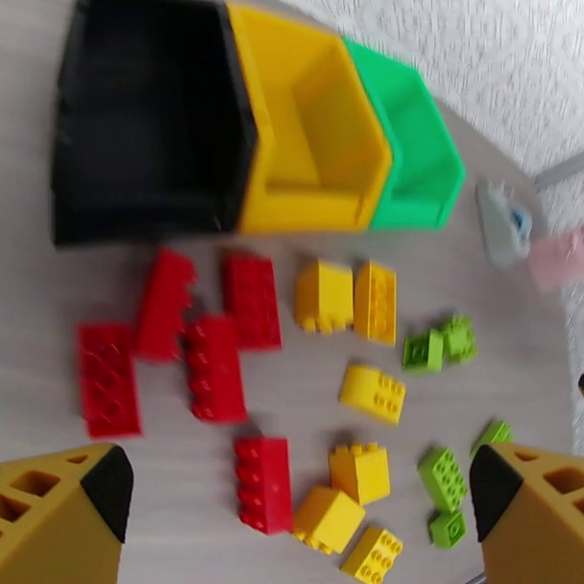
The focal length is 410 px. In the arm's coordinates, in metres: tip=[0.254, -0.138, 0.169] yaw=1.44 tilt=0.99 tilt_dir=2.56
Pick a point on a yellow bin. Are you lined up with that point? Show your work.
Yellow bin: pixel (322, 157)
Spot straight below the gripper: (140, 446)
Offset right in the image ≈ 0.124 m
Offset up in the image ≈ 0.242 m
Image right, in the arm's axes = (cos(yaw), sin(yaw)) = (cos(1.44), sin(1.44)) = (0.130, 0.991)
Image up, in the arm's axes = (-sin(yaw), cos(yaw)) = (-0.991, 0.130)
Move = offset right * image right + offset up * image up = 0.124 * (0.130, 0.991) + 0.242 * (-0.991, 0.130) = (-0.224, 0.154) m
Goal = tip + move = (0.254, -0.138) + (-0.224, 0.154) = (0.030, 0.016) m
Distance to move = sqrt((-0.224)^2 + 0.154^2) = 0.272 m
Lined up (within 0.02 m)? 0.272 >= 0.02, so no
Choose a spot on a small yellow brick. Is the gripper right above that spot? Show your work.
Small yellow brick: pixel (328, 520)
Spot straight below the gripper: (140, 446)
Offset right in the image ≈ 0.118 m
Offset up in the image ≈ -0.050 m
Image right, in the arm's axes = (cos(yaw), sin(yaw)) = (cos(1.44), sin(1.44)) = (0.130, 0.991)
Image up, in the arm's axes = (-sin(yaw), cos(yaw)) = (-0.991, 0.130)
Move = offset right * image right + offset up * image up = 0.118 * (0.130, 0.991) + (-0.050) * (-0.991, 0.130) = (0.065, 0.110) m
Goal = tip + move = (0.254, -0.138) + (0.065, 0.110) = (0.319, -0.028) m
Distance to move = sqrt(0.065^2 + 0.110^2) = 0.128 m
Lined up (within 0.02 m)? 0.128 >= 0.02, so no
